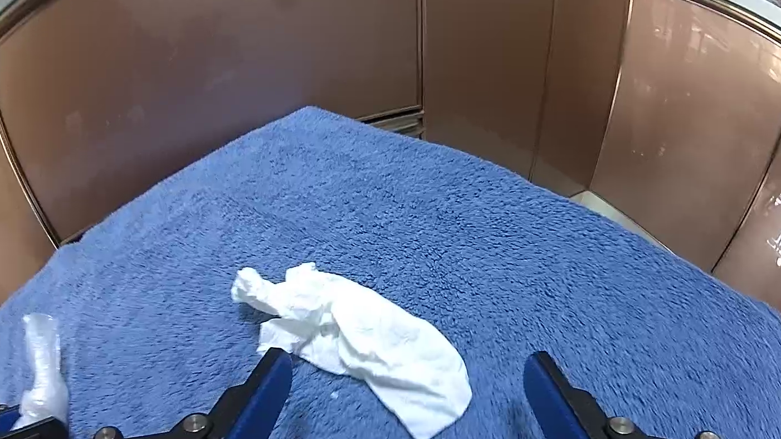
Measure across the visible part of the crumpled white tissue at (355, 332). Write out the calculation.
True size ≈ 4.2 cm
Endpoints: (333, 373), (378, 294)
Apparent size = √((378 - 333)² + (373 - 294)²) = 91 px
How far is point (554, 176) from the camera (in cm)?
80.0
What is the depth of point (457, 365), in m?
0.145
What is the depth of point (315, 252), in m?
0.208
